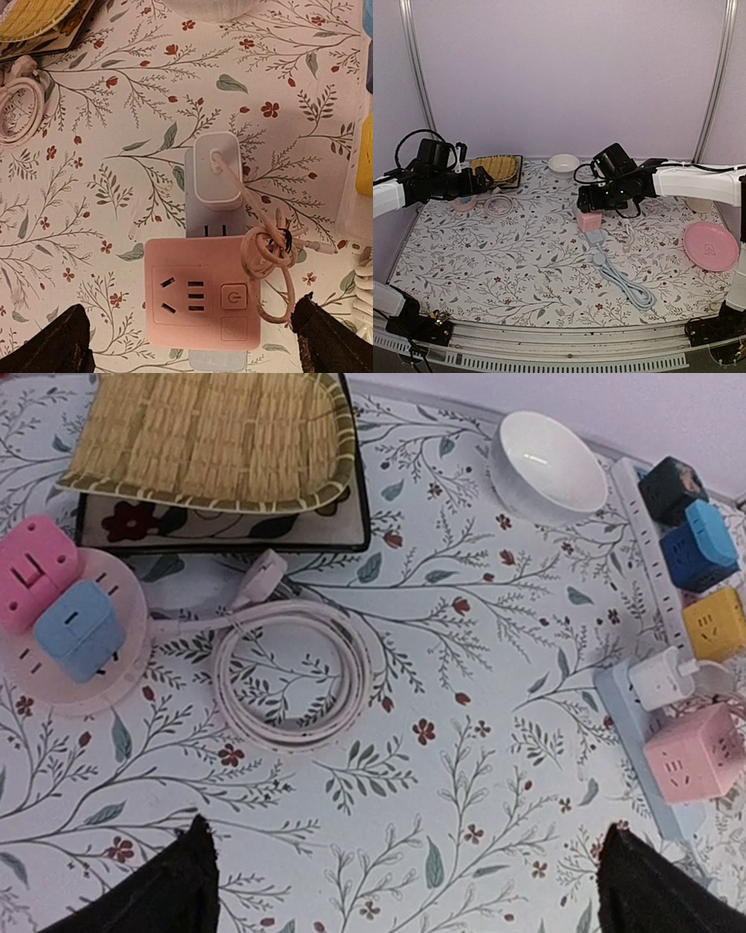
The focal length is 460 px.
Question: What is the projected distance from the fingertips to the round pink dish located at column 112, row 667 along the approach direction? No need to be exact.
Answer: 13 centimeters

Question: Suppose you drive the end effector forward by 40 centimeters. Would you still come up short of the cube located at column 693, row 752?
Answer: no

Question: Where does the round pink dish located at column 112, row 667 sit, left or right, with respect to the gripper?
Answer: left

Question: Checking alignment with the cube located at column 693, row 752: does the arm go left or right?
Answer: right

